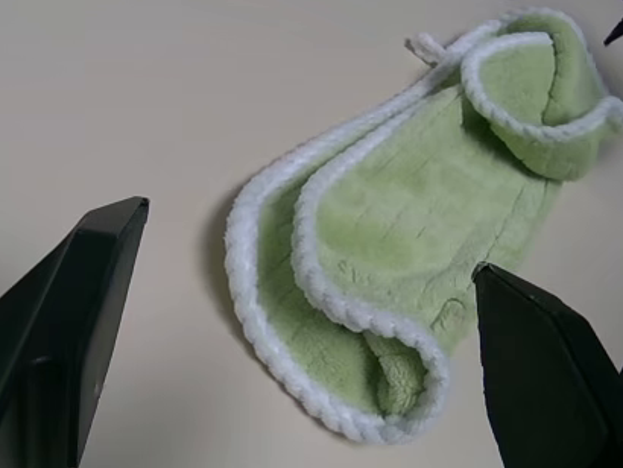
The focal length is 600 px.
Q1. Camera-to-point (90, 259) range?
A1. Roughly 9.1 centimeters.

Q2. Could you estimate how far point (482, 120) is from the camera?
A2. Roughly 34.7 centimeters.

Q3. how far away is point (294, 386) from the camera in this shot
A3. Roughly 21.9 centimeters.

Q4. Pick the nearer of point (556, 37) and point (166, 369).
A4. Point (166, 369).

Q5. For this image, is the camera closer to point (315, 383) or not, when compared with point (342, 181)?
A5. Yes.

